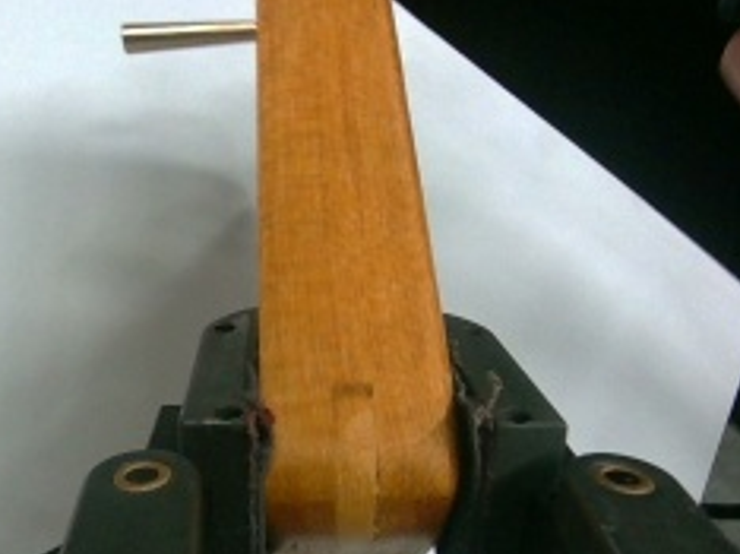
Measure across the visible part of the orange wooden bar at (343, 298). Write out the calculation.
Physical size ≈ 2.2 cm
Edge pixels: (260, 302), (434, 294)
Size in pixels = sqrt((434 - 260)^2 + (302 - 294)^2) = 174 px
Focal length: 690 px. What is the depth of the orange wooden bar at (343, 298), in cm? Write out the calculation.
Distance from the camera = focal length * physical size / size in pixels = 690 * 2.2 / 174 = 8.7 cm
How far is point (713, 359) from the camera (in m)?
0.323
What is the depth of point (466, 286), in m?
0.283
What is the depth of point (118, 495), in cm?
7.0
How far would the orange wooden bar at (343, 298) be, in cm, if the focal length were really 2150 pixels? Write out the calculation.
Distance from the camera = focal length * physical size / size in pixels = 2150 * 2.2 / 174 = 27.2 cm
